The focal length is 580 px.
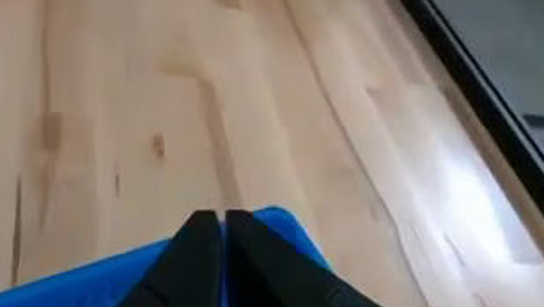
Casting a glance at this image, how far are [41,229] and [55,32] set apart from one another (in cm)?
17.2

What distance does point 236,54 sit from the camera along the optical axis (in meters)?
0.458

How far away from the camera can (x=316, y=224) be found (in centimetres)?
36.2

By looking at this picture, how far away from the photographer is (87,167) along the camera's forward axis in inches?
12.91

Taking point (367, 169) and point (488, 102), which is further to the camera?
point (488, 102)

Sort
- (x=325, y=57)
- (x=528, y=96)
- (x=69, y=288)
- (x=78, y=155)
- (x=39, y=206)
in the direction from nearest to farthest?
1. (x=69, y=288)
2. (x=39, y=206)
3. (x=78, y=155)
4. (x=325, y=57)
5. (x=528, y=96)

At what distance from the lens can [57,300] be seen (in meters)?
0.201

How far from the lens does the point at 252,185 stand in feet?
1.201

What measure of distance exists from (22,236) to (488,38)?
2.633 meters

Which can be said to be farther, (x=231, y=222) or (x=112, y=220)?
(x=112, y=220)

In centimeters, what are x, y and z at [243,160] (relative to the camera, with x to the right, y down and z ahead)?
(-1.9, 0.5, 37.9)

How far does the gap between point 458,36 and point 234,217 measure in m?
0.508

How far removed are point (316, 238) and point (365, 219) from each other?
42 mm

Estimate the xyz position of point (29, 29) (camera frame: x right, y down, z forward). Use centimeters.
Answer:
(-17.3, -8.9, 39.4)

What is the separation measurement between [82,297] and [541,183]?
35.7cm

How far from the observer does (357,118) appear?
17.80 inches

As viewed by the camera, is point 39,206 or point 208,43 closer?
point 39,206

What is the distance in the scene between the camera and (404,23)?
1.925 ft

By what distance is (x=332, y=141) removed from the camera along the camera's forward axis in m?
0.423

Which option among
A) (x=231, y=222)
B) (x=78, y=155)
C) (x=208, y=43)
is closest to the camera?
(x=231, y=222)

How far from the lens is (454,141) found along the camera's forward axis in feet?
1.552

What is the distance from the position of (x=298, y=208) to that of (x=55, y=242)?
149 mm

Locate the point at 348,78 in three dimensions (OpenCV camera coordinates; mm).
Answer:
(59, -60, 485)
